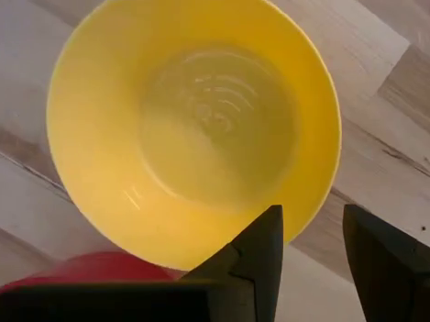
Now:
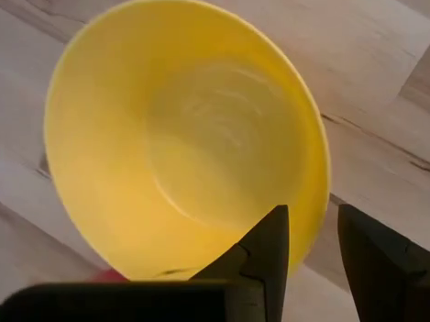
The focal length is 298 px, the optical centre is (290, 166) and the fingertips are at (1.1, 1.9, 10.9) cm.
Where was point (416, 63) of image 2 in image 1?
[391, 70]
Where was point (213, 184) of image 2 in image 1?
[204, 163]
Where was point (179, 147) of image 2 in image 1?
[170, 125]
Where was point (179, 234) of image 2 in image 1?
[167, 211]
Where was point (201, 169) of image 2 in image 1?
[192, 148]
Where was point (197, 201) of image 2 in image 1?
[185, 180]
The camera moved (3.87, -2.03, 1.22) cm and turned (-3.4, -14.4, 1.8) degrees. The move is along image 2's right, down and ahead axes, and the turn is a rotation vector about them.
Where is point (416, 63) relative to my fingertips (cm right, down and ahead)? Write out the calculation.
In image 1: (391, 70)
Lens distortion: small
With the camera's turn undone = (391, 70) rotated by (3.4, 14.4, -1.8) degrees = (484, 31)
Disparity in x = 484 - 416 = 68 px
Pixels from centre = 484 - 290 = 194 px
Depth = (focal length * move right - pixels from centre * move ahead) / disparity = (298 * 3.87 - 194 * 1.22) / 68 = (1153.26 - 236.68) / 68 = 916.58 / 68 = 13.5 cm
Right of the camera = (x - centre x) * depth / focal length = (416 - 290) * 13.5 / 298 = 5.7 cm
Down from the camera = (y - centre y) * depth / focal length = (63 - 166) * 13.5 / 298 = -4.7 cm
Offset = (right, down, depth) - fingertips = (5.7, -4.7, 13.5) - (1.1, 1.9, 10.9) = (4.6, -6.6, 2.6) cm
Between the fingers? no
